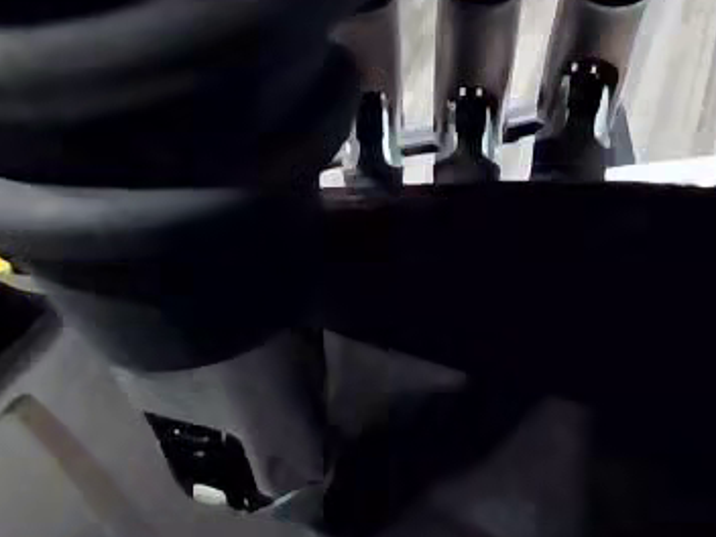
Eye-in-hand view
**Question:** Say which is more distant from the camera: the spot at (118, 243) or the spot at (438, 497). Reply in plain English.
**Answer:** That's the spot at (438, 497).

**Question:** checking depth order, the spot at (558, 466) or the spot at (267, 108) nearer the camera? Reply in plain English.
**Answer:** The spot at (267, 108).

**Question:** Tell me the distance between the camera and the spot at (523, 460). Reply in plain English.
**Answer:** It's about 11.6 cm away.

**Question:** Camera-to-spot at (114, 314) range? Reply in plain English.
**Answer:** I'd say 7.2 cm.

**Question:** How far from the camera would you say the spot at (190, 420) is? Reply in plain English.
**Answer:** Around 9.1 cm.

**Question:** what's the real distance the spot at (190, 420) to the spot at (114, 314)
Reply in plain English.
**Answer:** I get 2.5 cm.

